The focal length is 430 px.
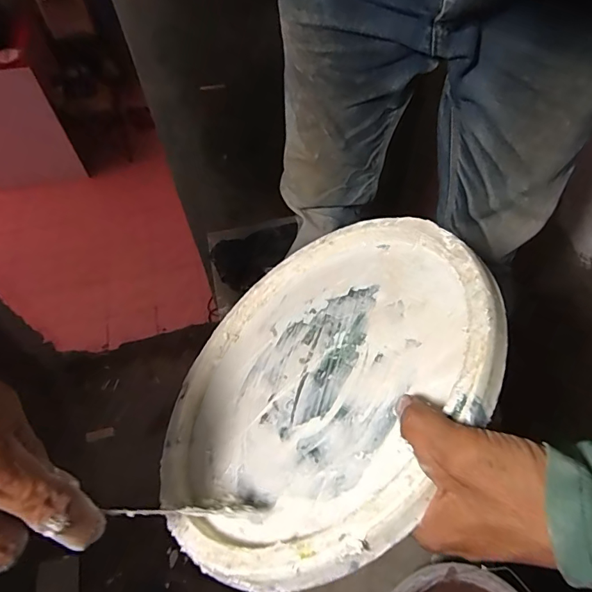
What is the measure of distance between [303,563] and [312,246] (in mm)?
287

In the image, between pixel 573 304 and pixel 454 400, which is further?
pixel 573 304

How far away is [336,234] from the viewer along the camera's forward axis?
0.426 m

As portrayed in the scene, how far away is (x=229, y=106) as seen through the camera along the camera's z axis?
1.468m

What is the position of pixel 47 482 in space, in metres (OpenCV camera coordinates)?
(-0.114, 0.087, 0.212)

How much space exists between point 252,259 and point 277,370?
71.2 centimetres

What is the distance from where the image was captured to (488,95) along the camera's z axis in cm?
46.4

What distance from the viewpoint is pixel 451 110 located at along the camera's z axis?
522 millimetres

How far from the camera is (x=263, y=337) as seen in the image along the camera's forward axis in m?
0.427

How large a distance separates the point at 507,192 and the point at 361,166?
19.8 centimetres

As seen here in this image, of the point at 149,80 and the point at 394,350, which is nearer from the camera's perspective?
the point at 394,350

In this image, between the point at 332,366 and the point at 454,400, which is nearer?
the point at 454,400

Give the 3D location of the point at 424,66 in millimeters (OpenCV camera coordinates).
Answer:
(150, -264, 491)

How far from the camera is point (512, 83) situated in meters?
0.441

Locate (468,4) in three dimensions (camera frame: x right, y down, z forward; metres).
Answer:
(0.161, -0.270, 0.391)

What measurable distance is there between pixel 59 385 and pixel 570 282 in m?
2.348

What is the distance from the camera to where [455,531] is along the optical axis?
0.203 m

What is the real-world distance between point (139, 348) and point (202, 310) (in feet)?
1.467

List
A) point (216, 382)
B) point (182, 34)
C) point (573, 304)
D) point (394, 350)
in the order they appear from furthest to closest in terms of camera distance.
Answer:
point (182, 34) > point (573, 304) > point (216, 382) > point (394, 350)

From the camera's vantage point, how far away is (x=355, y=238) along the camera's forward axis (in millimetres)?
413

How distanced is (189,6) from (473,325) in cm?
122.8

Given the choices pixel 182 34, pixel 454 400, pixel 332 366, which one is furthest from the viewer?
pixel 182 34

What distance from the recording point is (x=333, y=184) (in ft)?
2.022
